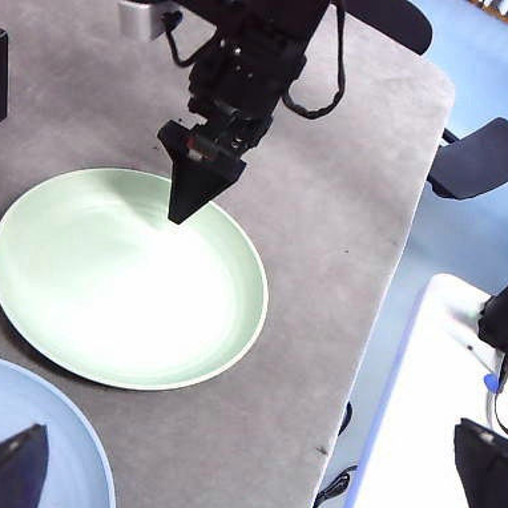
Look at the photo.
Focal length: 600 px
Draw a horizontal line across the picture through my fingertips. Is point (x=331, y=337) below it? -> No.
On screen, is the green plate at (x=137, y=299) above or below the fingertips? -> In the photo, the green plate at (x=137, y=299) is above the fingertips.
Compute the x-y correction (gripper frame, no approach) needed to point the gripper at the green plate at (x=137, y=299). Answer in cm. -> Move 8.6 cm left and 7.3 cm down.
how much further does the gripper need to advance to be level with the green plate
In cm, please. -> 31.6 cm or so.
